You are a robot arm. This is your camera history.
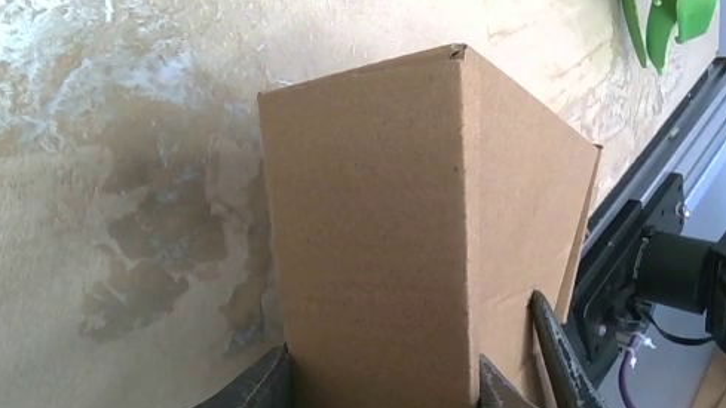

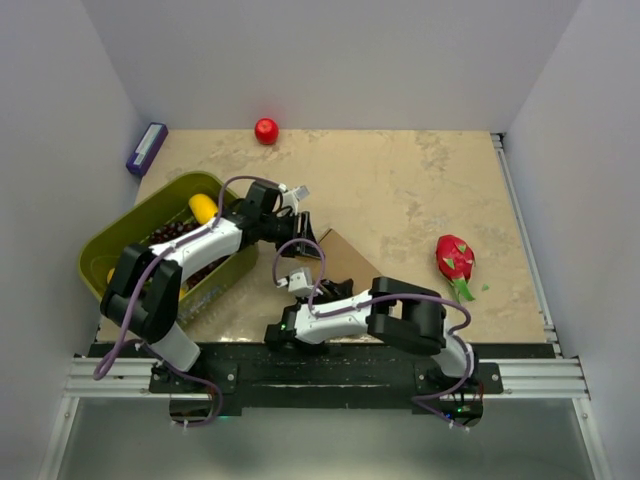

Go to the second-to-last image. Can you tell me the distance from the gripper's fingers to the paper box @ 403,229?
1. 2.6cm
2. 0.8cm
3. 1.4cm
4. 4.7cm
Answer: 4. 4.7cm
